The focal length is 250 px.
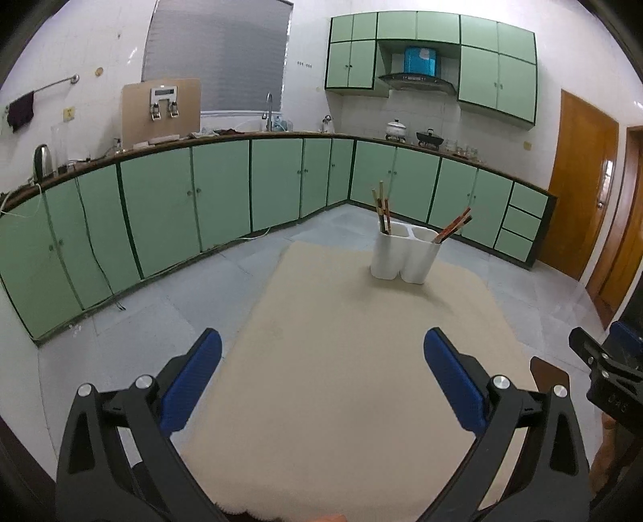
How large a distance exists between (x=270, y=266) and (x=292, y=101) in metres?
1.83

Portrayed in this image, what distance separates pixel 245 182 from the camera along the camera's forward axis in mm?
1553

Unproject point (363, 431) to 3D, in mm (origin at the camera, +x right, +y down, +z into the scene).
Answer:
(54, 223, 270)

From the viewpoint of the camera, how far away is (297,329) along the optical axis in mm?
427

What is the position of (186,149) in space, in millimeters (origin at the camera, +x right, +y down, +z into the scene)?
(-757, -637, 1116)

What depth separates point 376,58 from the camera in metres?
1.93

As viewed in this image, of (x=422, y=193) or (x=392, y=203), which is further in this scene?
(x=392, y=203)

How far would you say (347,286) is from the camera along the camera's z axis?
0.55 metres

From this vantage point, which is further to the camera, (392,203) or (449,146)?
(392,203)

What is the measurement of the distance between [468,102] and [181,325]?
277.3 centimetres

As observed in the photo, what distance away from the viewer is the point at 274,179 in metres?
1.74

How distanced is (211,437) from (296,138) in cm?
191.5

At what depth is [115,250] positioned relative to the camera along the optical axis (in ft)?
3.17

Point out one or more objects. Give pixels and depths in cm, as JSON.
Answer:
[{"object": "white two-compartment utensil holder", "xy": [401, 255], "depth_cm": 54.2}, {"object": "beige table", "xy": [342, 361], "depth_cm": 37.4}]

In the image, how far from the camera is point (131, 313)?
1.00 metres

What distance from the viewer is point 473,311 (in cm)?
49.6

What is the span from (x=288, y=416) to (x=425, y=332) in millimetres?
299

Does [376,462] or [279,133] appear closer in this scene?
[376,462]
